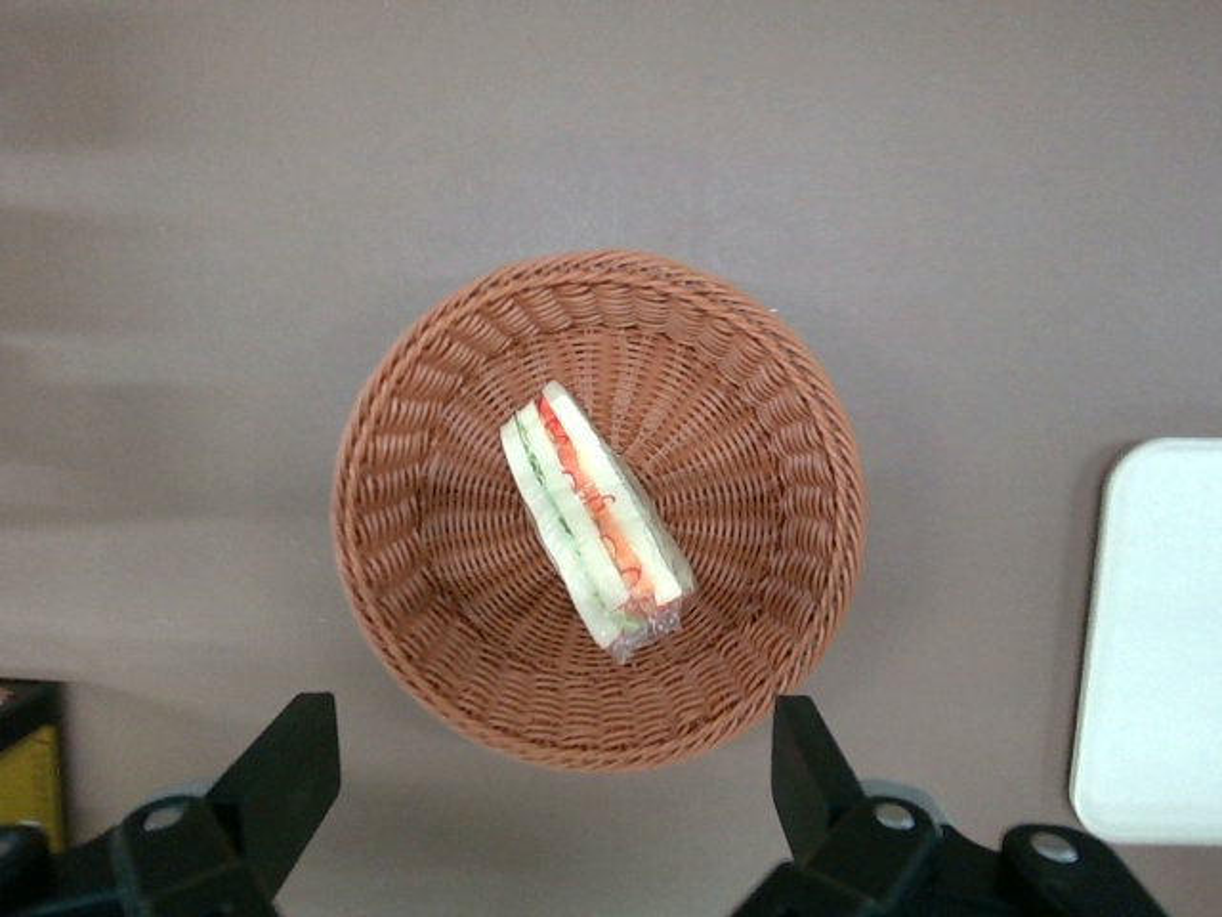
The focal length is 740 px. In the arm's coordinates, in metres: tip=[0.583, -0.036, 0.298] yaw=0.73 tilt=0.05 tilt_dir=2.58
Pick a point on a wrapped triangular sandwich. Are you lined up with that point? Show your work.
Wrapped triangular sandwich: pixel (590, 516)
Where the gripper would land: (594, 526)
Error right in the picture ≈ -0.003 m
Error up in the picture ≈ 0.004 m
Picture right, in the arm's axes = (cos(yaw), sin(yaw)) = (cos(0.73), sin(0.73)) = (0.745, 0.667)
Picture up, in the arm's axes = (-sin(yaw), cos(yaw)) = (-0.667, 0.745)
Move = error right × picture right + error up × picture up = -0.003 × (0.745, 0.667) + 0.004 × (-0.667, 0.745) = (-0.005, 0.001) m
Goal = tip + move = (0.583, -0.036) + (-0.005, 0.001) = (0.578, -0.035) m
Distance to move = √((-0.005)² + 0.001²) = 0.005 m
Lined up (within 0.02 m)? 0.005 < 0.02, so yes
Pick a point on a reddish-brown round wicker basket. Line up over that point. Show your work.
Reddish-brown round wicker basket: pixel (411, 554)
Where the gripper would land: (594, 526)
Error right in the picture ≈ -0.115 m
Error up in the picture ≈ -0.033 m
Picture right, in the arm's axes = (cos(yaw), sin(yaw)) = (cos(0.73), sin(0.73)) = (0.745, 0.667)
Picture up, in the arm's axes = (-sin(yaw), cos(yaw)) = (-0.667, 0.745)
Move = error right × picture right + error up × picture up = -0.115 × (0.745, 0.667) + (-0.033) × (-0.667, 0.745) = (-0.064, -0.101) m
Goal = tip + move = (0.583, -0.036) + (-0.064, -0.101) = (0.519, -0.137) m
Distance to move = √((-0.064)² + (-0.101)²) = 0.120 m
Lined up before moving (within 0.02 m)? 0.120 ≥ 0.02, so no
